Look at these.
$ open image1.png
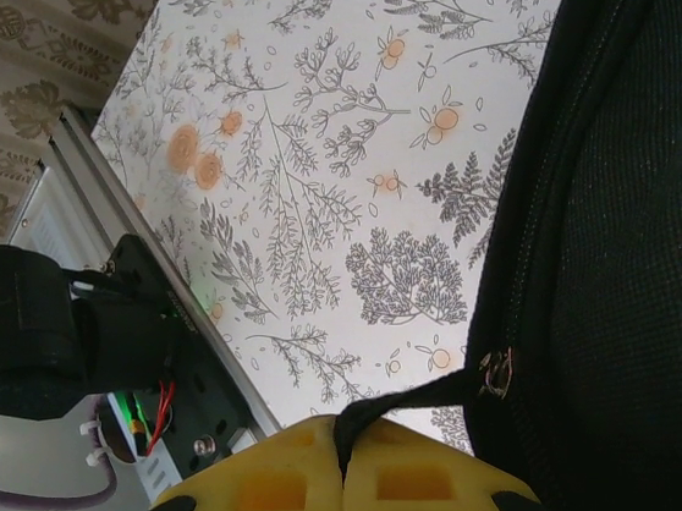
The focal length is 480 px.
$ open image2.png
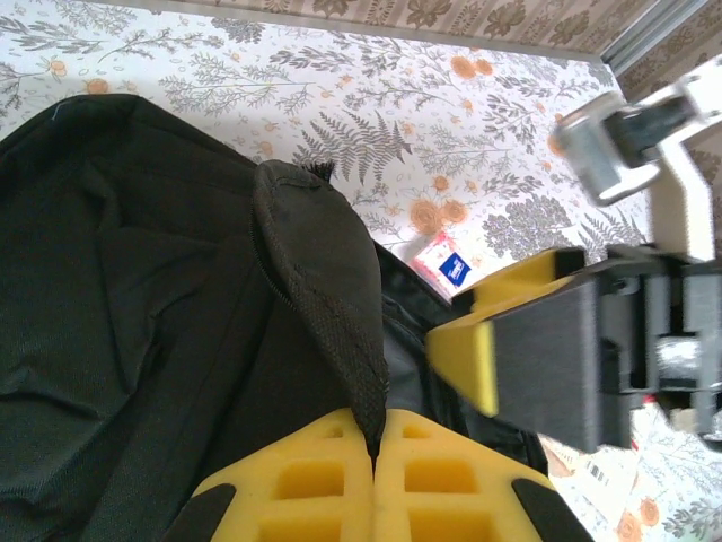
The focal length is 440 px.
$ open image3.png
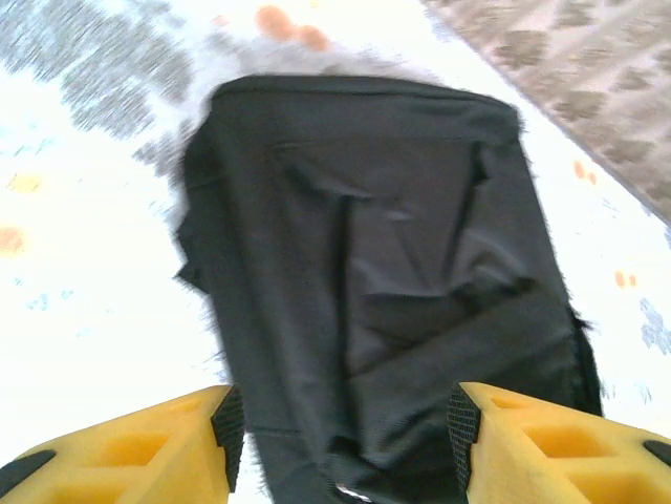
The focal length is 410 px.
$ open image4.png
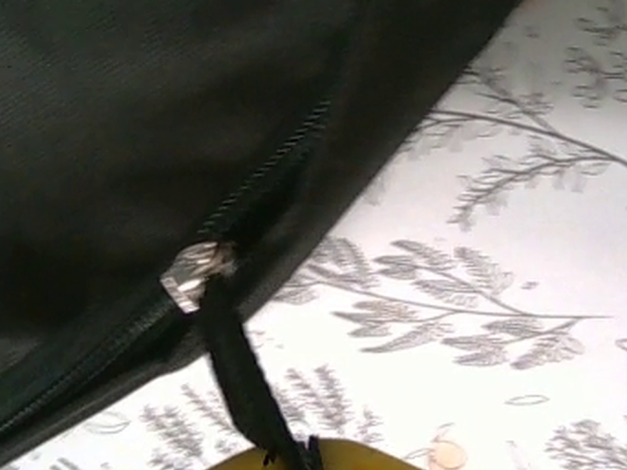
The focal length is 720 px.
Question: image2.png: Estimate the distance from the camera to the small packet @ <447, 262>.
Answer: 463 mm

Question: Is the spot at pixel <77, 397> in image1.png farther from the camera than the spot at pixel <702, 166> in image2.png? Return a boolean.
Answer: false

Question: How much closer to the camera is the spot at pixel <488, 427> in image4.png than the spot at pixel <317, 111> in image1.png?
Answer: 91 mm

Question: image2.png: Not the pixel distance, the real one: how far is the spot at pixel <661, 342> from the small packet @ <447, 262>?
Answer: 321 mm

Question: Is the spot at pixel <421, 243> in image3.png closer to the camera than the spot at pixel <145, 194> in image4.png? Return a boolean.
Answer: false

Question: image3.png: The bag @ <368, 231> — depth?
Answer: 259 mm

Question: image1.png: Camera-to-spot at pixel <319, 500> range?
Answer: 61 mm

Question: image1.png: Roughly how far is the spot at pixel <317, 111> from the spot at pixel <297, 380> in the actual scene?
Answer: 165 mm

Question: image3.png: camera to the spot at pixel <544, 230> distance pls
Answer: 371 mm

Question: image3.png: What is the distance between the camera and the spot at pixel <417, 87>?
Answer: 312 mm

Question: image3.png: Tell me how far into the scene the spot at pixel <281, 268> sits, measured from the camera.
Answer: 223 mm

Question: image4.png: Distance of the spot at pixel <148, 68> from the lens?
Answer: 196 mm

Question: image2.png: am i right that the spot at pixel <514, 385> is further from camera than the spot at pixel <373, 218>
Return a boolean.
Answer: false

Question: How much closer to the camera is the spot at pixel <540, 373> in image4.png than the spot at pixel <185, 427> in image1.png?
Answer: 117 mm

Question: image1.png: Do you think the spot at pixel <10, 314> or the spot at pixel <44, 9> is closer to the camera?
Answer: the spot at pixel <10, 314>

